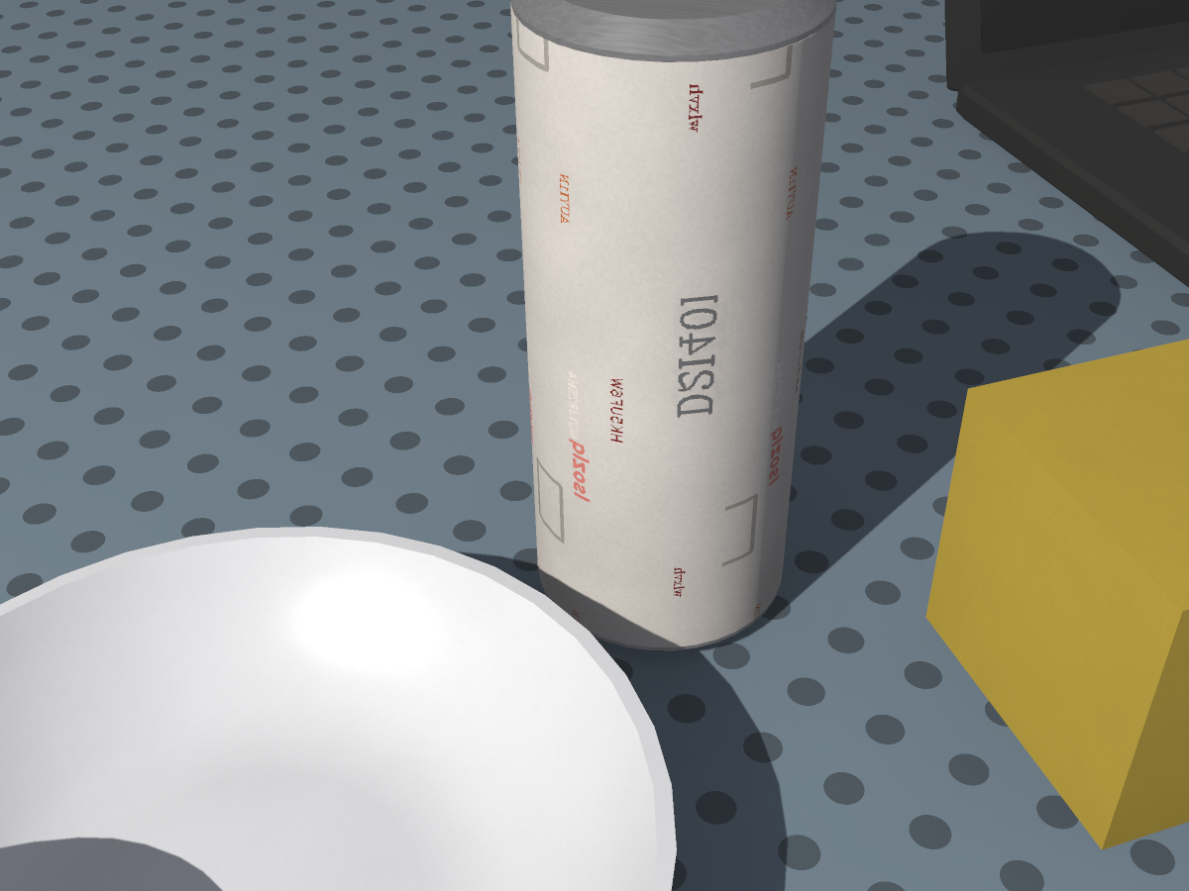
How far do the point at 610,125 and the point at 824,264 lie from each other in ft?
0.680

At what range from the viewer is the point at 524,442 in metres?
0.349

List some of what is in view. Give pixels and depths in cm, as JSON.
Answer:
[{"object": "can", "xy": [667, 299], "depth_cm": 23.6}]

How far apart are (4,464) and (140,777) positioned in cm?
11.6

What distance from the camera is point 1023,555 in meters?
0.257

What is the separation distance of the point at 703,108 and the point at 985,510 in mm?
100

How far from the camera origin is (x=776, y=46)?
21.3 centimetres

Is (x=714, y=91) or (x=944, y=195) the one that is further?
(x=944, y=195)

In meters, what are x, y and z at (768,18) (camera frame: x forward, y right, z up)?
(0.214, 0.026, 0.065)

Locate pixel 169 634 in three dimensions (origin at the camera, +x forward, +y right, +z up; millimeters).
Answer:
(275, -83, -37)

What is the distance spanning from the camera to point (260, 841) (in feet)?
0.824

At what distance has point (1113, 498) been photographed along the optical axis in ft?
0.779

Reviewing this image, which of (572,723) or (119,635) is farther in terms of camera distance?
(119,635)

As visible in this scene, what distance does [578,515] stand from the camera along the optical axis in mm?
273

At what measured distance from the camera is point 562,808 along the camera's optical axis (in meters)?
0.244

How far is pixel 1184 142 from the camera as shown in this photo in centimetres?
44.8

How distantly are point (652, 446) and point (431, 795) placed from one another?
76mm
